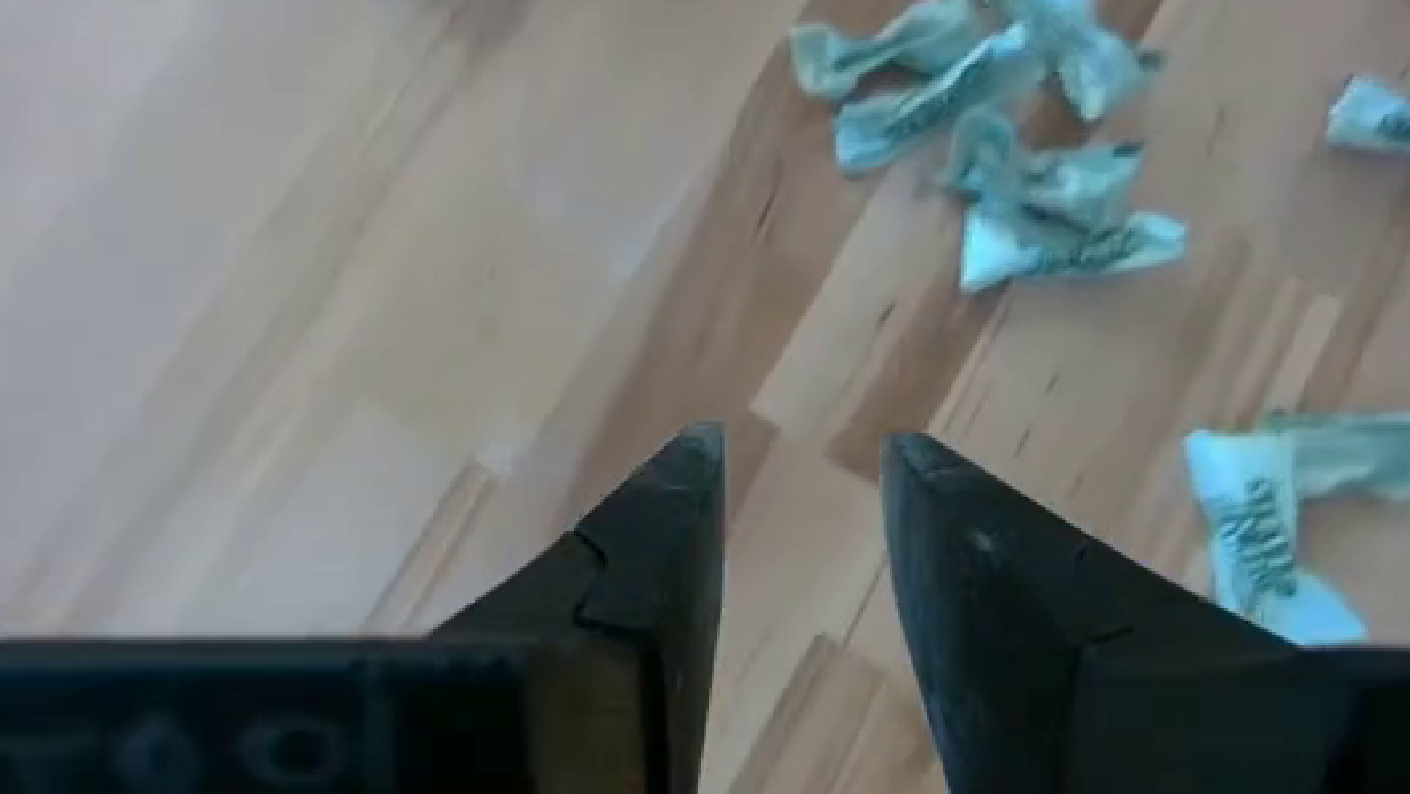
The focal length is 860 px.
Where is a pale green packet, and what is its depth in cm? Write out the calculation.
Location: (885, 120)
Opposite edges: (837, 147), (1036, 53)
Span in pixels = √((1036 − 837)² + (147 − 53)²) = 220 px
True span ≈ 6.4 cm
Depth = focal length × true span / span in pixels = 860 × 6.4 / 220 = 25.0 cm
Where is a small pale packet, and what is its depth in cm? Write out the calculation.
Location: (938, 27)
Opposite edges: (794, 68), (984, 21)
Span in pixels = √((984 − 794)² + (68 − 21)²) = 196 px
True span ≈ 5.6 cm
Depth = focal length × true span / span in pixels = 860 × 5.6 / 196 = 24.6 cm
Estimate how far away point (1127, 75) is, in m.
0.24
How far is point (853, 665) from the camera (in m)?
0.22
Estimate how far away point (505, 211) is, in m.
0.23
